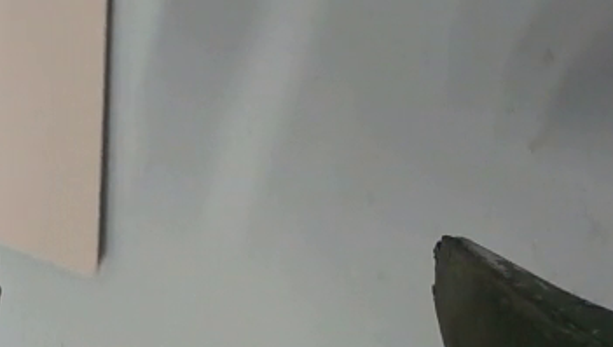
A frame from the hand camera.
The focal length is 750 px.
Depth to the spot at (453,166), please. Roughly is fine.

7 inches

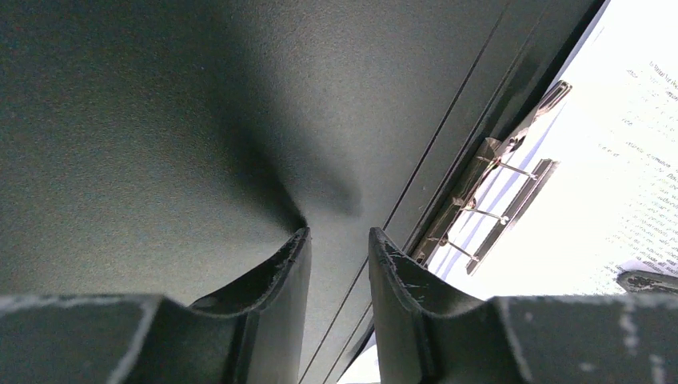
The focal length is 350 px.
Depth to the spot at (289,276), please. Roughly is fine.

4 inches

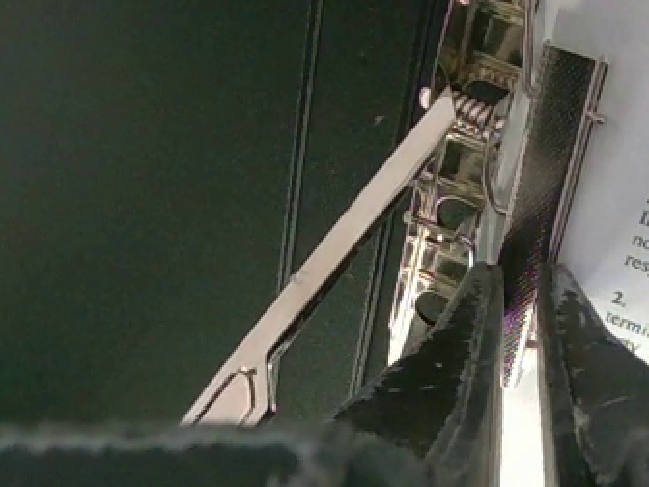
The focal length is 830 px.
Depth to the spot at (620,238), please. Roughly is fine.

5 inches

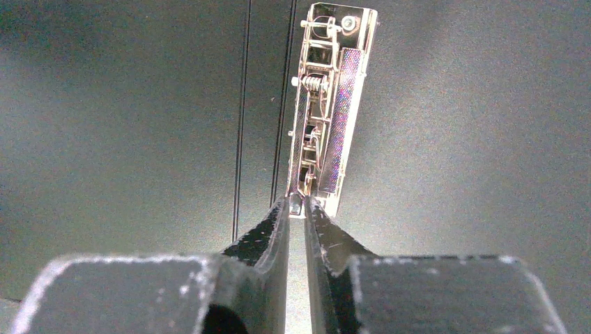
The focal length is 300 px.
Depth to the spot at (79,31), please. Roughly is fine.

6 inches

